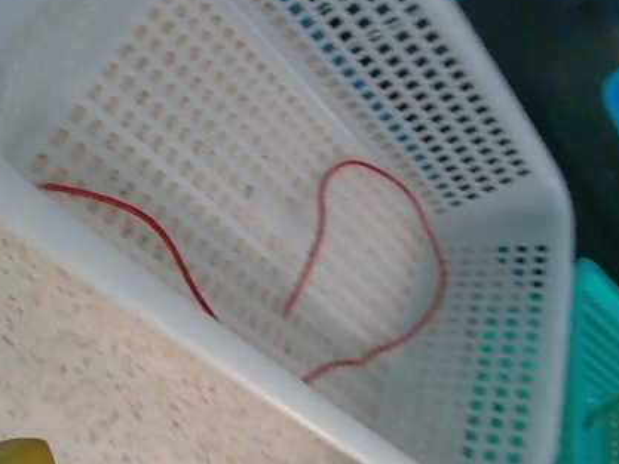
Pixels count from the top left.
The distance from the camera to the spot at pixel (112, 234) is 271 millimeters.
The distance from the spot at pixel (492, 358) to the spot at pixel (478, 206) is 118 millimeters.
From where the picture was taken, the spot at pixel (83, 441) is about 249 millimeters away.
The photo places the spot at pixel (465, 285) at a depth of 424 millimeters.
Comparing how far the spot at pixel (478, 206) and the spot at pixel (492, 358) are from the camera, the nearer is the spot at pixel (492, 358).
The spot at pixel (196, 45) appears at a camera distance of 330 millimeters.
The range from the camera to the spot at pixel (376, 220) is 414 millimeters.
